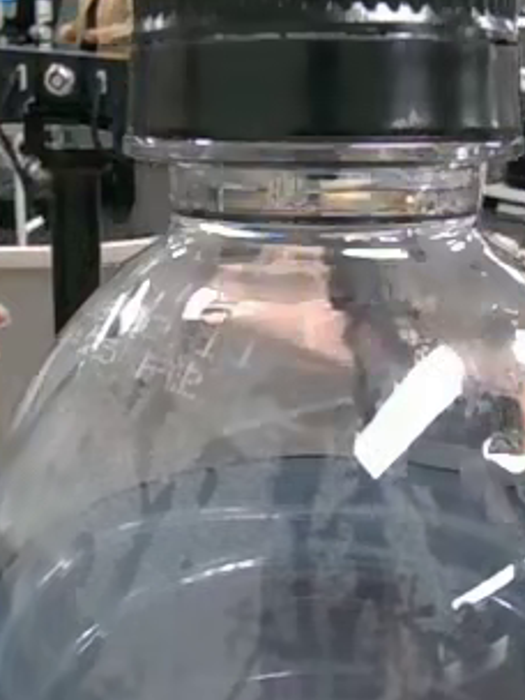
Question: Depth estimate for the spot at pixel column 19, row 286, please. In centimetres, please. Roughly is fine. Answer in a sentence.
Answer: The range from the camera to the spot at pixel column 19, row 286 is 159 centimetres.

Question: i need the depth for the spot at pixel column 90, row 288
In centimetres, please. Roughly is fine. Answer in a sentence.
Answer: The estimated depth of the spot at pixel column 90, row 288 from the camera is 60 centimetres.

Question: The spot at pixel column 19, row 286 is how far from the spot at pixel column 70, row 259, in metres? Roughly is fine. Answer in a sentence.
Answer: distance from the spot at pixel column 70, row 259 to the spot at pixel column 19, row 286 is roughly 1.04 metres

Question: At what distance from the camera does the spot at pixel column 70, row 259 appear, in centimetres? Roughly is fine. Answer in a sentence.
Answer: The range from the camera to the spot at pixel column 70, row 259 is 59 centimetres.

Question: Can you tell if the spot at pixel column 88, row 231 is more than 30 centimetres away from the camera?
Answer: Yes.

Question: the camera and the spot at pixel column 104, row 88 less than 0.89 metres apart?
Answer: Yes.

